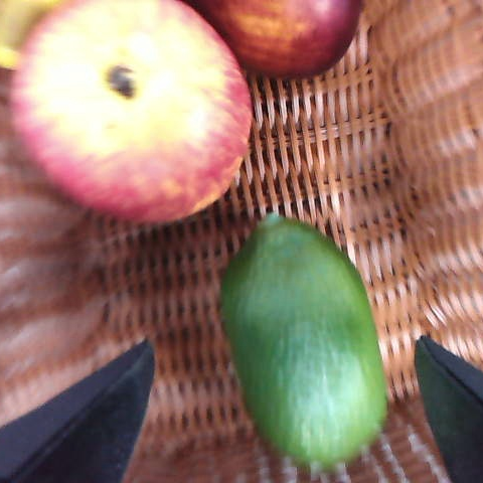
**Which direction, left or right, aligns the end effector with the red-yellow apple at (129,105)? Answer in a sentence.**
The side of the gripper that the red-yellow apple at (129,105) is on is the left.

**The red-yellow apple at (129,105): does the gripper go up or down in its camera picture to point straight at it? Answer in a sentence.**
For the jaws to point directly at the red-yellow apple at (129,105), the camera frame direction is up.

**How far does the dull green oblong avocado at (305,343) sit to either side of the jaws? Answer in a sentence.**
Taken left-right from the claw, the dull green oblong avocado at (305,343) is located 0.5 cm to the right.

**How far in front of the end effector tip, along its axis, is the red-yellow apple at (129,105)? Answer in a sentence.**
Counting only the direction the gripper points, the red-yellow apple at (129,105) is ahead of the jaw tips by 2.4 cm.

**How far ahead of the fingertips is the dull green oblong avocado at (305,343), measured along the gripper's pointing direction? Answer in a sentence.**
Looking down the gripper's axis, the fingertips are behind the dull green oblong avocado at (305,343) by 1.3 cm.

